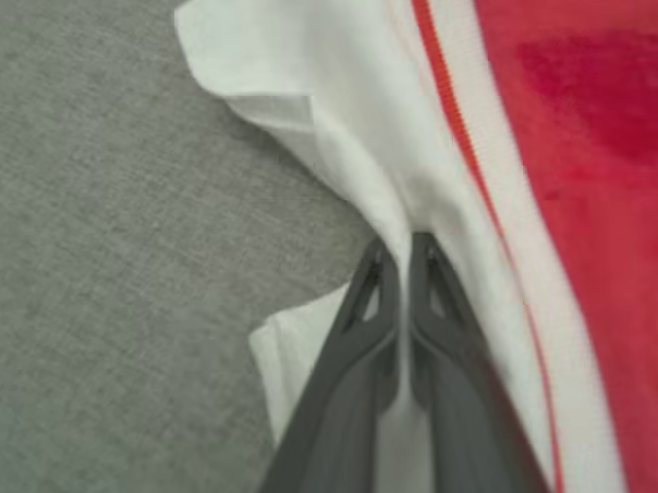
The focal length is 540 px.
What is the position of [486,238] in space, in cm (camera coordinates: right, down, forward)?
(2.7, -0.1, 9.1)

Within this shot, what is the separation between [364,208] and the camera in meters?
0.102

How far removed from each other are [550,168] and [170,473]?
0.293ft

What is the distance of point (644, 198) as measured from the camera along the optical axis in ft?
0.312

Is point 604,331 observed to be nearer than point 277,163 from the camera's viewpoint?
Yes

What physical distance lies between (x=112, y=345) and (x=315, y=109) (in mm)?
62

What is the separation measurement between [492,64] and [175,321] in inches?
3.19

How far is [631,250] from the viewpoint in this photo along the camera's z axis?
9.2 cm

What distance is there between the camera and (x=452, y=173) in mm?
95

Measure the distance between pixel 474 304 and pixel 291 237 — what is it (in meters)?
0.042

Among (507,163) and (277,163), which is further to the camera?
(277,163)

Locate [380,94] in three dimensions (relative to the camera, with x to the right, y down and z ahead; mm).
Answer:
(10, -29, 101)

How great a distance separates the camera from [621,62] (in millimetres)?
94

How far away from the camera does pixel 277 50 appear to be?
4.55 inches

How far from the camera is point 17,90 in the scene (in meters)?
0.142

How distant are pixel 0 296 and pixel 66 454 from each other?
1.47 inches

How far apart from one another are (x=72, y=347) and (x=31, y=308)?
0.045 feet

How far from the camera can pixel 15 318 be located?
0.387 ft

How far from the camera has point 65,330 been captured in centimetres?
11.5

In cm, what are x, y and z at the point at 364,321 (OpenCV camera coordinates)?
(0.6, 1.1, 8.2)

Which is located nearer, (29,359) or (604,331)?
(604,331)
